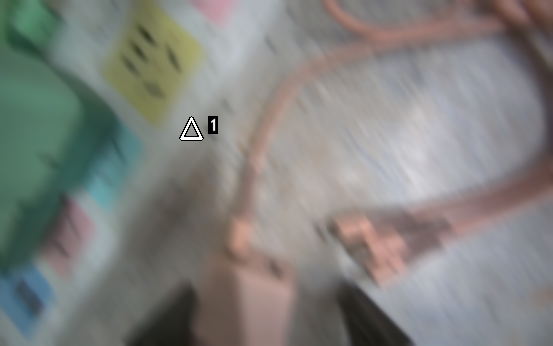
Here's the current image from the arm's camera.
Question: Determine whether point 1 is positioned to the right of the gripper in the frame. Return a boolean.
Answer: False

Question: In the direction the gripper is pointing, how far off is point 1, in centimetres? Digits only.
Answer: 1.5

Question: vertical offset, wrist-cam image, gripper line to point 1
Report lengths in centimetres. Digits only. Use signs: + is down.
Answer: -7.2

